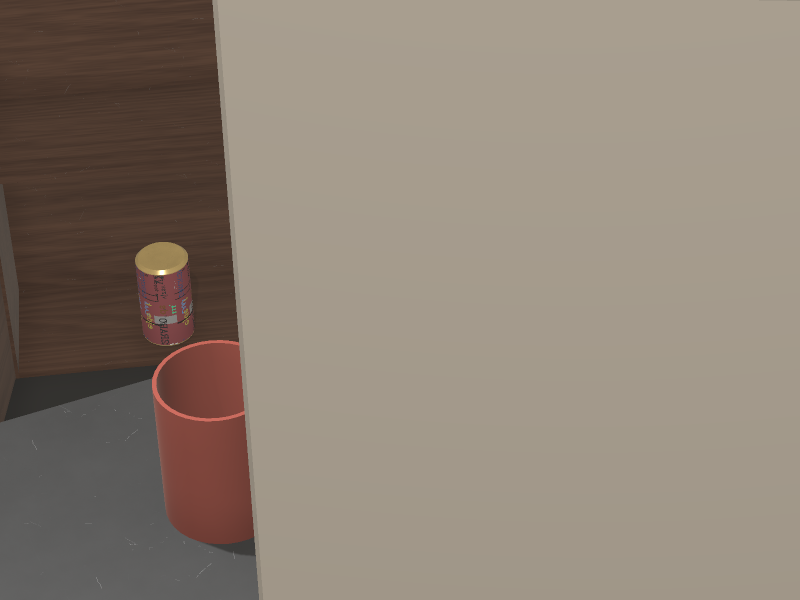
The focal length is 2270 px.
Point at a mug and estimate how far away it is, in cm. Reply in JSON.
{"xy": [204, 445], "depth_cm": 151.1}
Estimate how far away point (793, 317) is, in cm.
100.6
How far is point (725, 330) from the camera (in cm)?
101.3
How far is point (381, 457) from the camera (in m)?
1.074
